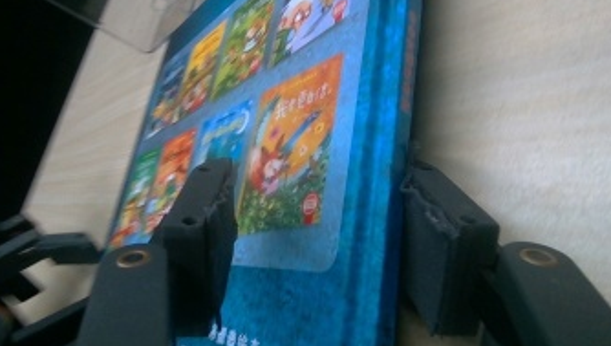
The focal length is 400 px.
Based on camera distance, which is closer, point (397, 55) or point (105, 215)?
point (397, 55)

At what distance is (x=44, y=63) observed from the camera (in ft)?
3.87

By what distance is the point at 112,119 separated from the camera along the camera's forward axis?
0.36 m

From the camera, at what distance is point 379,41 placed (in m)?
0.10

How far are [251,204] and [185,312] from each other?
4.9cm

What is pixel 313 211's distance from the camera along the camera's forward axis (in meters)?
0.10

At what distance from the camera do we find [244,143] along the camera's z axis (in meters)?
0.15

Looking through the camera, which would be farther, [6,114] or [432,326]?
[6,114]

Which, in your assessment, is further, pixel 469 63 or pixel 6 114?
pixel 6 114

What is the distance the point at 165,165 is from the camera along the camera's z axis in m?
0.20

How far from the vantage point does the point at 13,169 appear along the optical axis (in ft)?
3.72

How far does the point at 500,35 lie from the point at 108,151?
313mm

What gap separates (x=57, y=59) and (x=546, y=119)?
4.728 feet

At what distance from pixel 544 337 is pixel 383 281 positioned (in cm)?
3.0

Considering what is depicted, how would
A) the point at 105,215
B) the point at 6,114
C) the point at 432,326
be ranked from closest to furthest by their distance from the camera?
the point at 432,326
the point at 105,215
the point at 6,114

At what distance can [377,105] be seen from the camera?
9.4 centimetres

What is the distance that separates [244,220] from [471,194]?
6.4 cm

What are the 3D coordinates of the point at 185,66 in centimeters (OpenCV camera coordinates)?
(-7.2, -6.4, 23.1)

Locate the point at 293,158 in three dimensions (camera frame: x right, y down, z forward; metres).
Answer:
(-0.004, -0.004, 0.110)

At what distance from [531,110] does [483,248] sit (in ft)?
0.16

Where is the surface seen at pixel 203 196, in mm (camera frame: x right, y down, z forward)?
(-22, 5, 84)

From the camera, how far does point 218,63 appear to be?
19.7 centimetres

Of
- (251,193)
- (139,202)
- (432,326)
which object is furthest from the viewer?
(139,202)
